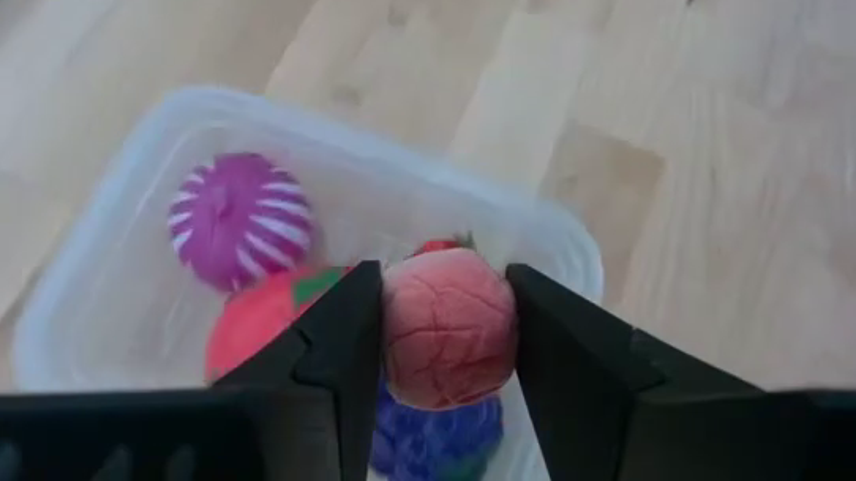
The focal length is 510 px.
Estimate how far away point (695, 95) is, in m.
0.246
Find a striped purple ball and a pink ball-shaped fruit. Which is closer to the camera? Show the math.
Striped purple ball: pixel (240, 213), depth ≈ 18.7 cm
Pink ball-shaped fruit: pixel (449, 297), depth ≈ 9.2 cm
Comparison: 9.2 < 18.7
Closer to the camera: pink ball-shaped fruit
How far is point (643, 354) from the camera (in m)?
0.066
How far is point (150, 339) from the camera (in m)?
0.215
